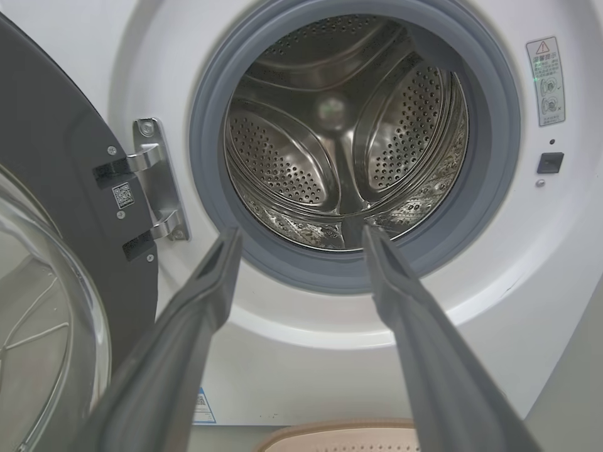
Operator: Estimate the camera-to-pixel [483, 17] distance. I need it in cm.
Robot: 25.3
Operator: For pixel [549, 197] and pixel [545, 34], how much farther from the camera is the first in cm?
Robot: 7.5
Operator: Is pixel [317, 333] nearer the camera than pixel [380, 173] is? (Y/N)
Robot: Y
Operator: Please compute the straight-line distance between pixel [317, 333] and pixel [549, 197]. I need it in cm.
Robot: 33.1
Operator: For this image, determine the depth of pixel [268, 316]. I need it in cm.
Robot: 43.7
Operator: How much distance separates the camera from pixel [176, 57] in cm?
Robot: 28.4
